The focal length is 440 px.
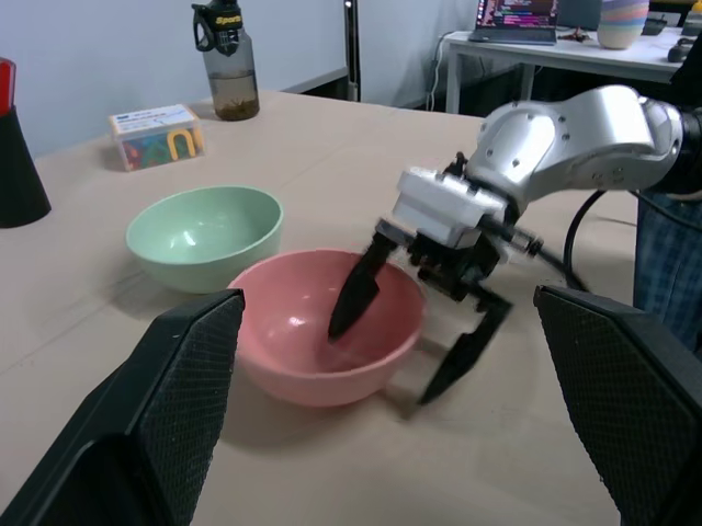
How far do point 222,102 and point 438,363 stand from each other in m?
0.652

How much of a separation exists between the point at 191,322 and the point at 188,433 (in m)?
0.018

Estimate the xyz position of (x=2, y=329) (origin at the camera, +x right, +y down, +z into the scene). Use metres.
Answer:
(-0.293, 0.054, 0.359)

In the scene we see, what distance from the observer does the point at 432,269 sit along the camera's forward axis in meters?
0.268

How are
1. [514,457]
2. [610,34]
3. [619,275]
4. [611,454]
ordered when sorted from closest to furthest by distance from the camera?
[611,454] → [514,457] → [619,275] → [610,34]

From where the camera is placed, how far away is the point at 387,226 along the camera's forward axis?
0.281 m

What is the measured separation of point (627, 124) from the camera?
0.261 meters

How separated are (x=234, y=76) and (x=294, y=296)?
0.567m

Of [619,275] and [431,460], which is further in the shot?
[619,275]

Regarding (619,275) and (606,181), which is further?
(619,275)

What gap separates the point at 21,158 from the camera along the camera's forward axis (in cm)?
48.6

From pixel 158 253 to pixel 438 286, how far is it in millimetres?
267

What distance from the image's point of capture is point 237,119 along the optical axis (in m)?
0.786

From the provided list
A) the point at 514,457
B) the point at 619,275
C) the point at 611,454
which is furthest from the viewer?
the point at 619,275

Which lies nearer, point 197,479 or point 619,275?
point 197,479

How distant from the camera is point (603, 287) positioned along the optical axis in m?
0.359

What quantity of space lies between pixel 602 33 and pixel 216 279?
53.88 inches

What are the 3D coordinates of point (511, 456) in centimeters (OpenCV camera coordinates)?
(9.3, 11.1, 24.8)

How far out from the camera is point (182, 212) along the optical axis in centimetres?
43.5

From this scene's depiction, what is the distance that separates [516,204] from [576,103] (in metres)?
0.079

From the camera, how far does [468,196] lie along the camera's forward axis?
241mm

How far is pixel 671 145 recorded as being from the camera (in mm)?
270

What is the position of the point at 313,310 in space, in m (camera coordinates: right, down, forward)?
(-0.029, 0.035, 0.328)
